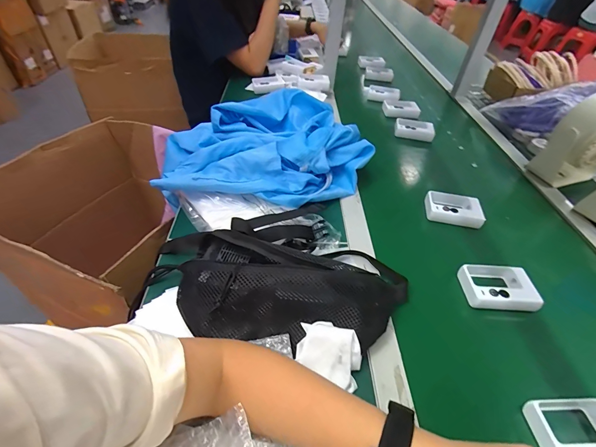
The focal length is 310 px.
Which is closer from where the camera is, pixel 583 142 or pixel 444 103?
pixel 583 142

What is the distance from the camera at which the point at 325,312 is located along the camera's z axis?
0.38 meters

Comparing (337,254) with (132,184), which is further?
(132,184)

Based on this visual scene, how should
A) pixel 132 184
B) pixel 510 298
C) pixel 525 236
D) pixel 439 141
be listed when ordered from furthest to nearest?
pixel 132 184
pixel 439 141
pixel 525 236
pixel 510 298

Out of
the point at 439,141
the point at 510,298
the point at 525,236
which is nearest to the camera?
the point at 510,298

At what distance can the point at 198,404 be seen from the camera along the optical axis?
0.881 ft

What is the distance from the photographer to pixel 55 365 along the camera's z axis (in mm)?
173

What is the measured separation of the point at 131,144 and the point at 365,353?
39.05 inches

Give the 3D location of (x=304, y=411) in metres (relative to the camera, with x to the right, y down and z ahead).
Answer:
(0.006, 0.174, 0.283)

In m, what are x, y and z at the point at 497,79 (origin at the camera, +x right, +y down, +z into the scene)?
(0.606, -0.437, 0.932)

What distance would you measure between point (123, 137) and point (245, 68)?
0.44m

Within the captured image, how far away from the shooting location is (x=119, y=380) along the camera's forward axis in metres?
0.20

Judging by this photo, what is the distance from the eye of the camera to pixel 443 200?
0.59 metres

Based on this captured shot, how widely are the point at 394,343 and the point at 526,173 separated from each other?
560 millimetres

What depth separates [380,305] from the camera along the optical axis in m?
0.38

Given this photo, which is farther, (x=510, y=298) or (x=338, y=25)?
(x=338, y=25)

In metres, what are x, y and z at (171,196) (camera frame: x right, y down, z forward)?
(-0.254, -0.053, 0.612)

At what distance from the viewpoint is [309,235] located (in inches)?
19.30

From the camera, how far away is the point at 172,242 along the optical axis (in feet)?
1.58

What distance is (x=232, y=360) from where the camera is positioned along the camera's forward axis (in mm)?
298

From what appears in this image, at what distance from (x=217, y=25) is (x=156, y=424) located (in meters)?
1.15

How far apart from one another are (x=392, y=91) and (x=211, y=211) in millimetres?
706

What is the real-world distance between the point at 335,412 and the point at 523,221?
0.69 meters
